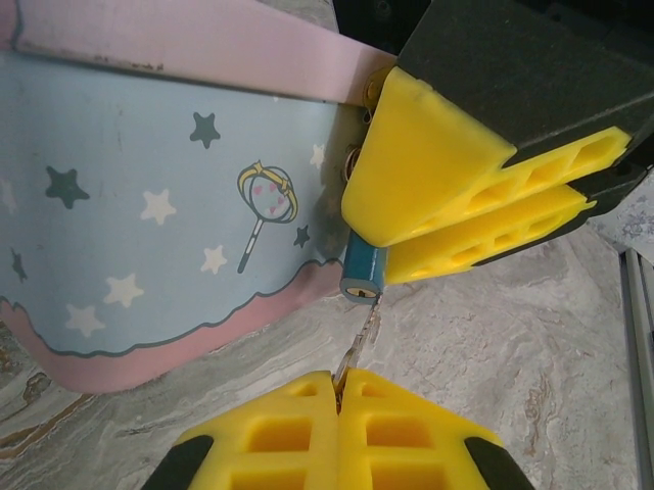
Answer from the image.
Operator: The surface at x=625, y=98 is how far from the camera?
Robot: about 72 millimetres
Operator: Estimate depth: the surface at x=580, y=463.
Robot: about 247 millimetres
Operator: Work out how far the surface at x=620, y=123 is from the camera's viewpoint.
Robot: about 76 millimetres
Operator: Of the two, the surface at x=396, y=423 and the surface at x=568, y=235, which one is farther back?
Robot: the surface at x=568, y=235
